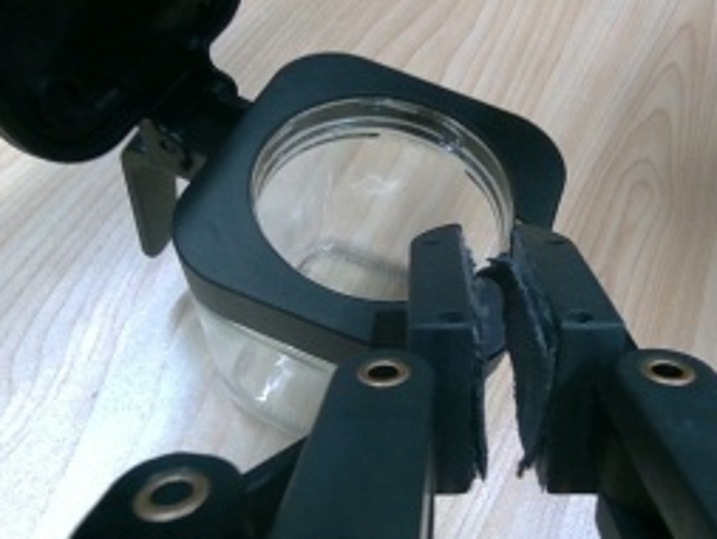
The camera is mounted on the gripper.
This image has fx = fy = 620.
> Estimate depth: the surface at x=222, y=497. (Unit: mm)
Maybe 60 mm.
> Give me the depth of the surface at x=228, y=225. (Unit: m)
About 0.124 m from the camera.
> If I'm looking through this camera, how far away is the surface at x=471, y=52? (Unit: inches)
It's roughly 11.5 in from the lens.
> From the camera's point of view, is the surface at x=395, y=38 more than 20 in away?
Nope
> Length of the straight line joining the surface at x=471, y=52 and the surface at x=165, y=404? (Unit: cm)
Estimated: 20.7 cm.
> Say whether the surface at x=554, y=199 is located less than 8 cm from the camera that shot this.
Nope
